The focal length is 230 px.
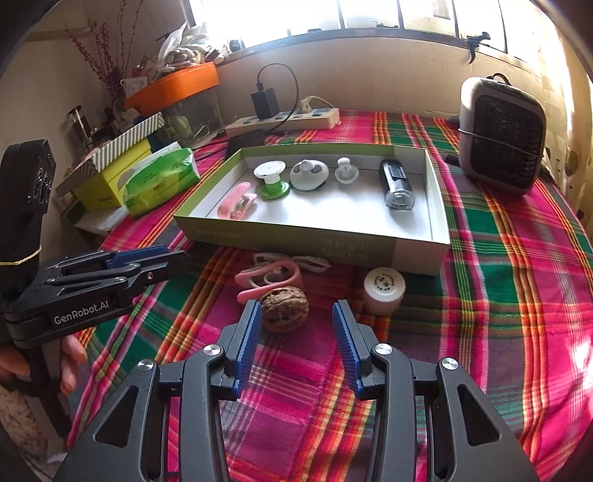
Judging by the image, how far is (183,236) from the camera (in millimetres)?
241

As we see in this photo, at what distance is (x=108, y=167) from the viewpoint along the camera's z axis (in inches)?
12.48

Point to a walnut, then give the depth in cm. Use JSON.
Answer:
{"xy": [284, 309], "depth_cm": 13.0}

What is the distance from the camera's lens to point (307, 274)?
0.173m

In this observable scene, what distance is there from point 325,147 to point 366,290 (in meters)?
0.187

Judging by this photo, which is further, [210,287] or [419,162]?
[419,162]

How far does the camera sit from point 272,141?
0.388m

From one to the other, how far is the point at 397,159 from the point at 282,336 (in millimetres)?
220

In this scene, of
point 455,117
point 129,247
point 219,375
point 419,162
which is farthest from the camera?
point 455,117

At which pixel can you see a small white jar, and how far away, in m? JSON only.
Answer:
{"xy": [383, 291], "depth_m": 0.129}

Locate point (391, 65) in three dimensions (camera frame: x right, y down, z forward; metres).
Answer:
(0.221, -0.421, 0.361)

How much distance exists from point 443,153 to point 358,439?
0.360 meters

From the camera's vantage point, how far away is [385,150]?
0.740 feet

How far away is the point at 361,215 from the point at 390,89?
17.12 inches

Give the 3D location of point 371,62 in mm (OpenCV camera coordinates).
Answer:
(178, -432, 374)

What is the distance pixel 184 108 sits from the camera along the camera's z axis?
45.3 centimetres

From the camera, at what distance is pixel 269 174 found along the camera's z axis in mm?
225

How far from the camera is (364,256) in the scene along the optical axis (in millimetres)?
155

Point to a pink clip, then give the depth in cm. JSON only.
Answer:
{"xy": [266, 277], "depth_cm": 16.1}

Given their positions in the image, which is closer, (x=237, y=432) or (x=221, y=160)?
(x=237, y=432)

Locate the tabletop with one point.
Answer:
(501, 297)

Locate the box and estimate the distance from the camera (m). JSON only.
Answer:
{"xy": [415, 255], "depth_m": 0.138}
